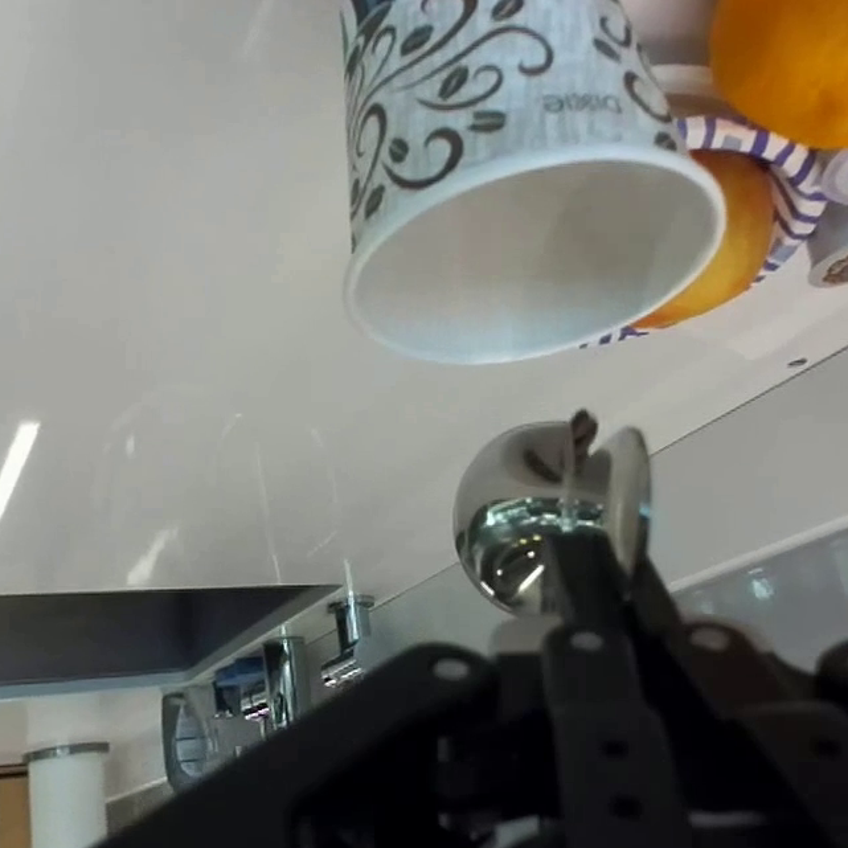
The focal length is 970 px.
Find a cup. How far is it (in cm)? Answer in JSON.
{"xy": [537, 203], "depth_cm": 24.5}
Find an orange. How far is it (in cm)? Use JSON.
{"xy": [819, 61], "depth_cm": 26.8}
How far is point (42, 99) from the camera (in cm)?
29.1
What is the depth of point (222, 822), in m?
0.094
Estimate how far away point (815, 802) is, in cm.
9.0
